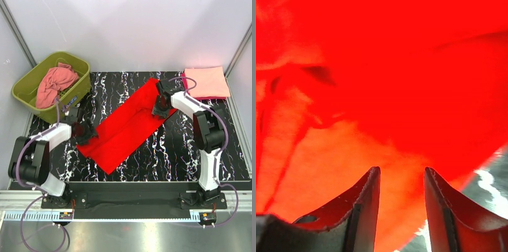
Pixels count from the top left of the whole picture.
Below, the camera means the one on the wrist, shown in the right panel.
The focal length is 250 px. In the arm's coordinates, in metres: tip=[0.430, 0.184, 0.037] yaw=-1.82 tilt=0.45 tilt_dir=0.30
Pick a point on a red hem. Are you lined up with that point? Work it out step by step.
Red hem: at (420, 63)
Where the gripper would land: (409, 153)
Offset right in the image ≈ 0.006 m
Offset up in the image ≈ 0.060 m
Image right, in the arm's axes = (cos(yaw), sin(yaw)) = (cos(-1.82), sin(-1.82)) = (-0.247, -0.969)
Image up, in the arm's axes = (-sin(yaw), cos(yaw)) = (0.969, -0.247)
Move = offset right · image right + offset up · image up = 0.006 · (-0.247, -0.969) + 0.060 · (0.969, -0.247) = (0.057, -0.021) m
New position = tip + move = (0.430, 0.184) + (0.057, -0.021) = (0.487, 0.163) m
Length of the move = √(0.057² + (-0.021)²) = 0.061 m
Lined up (within 0.02 m)? 0.061 ≥ 0.02, so no
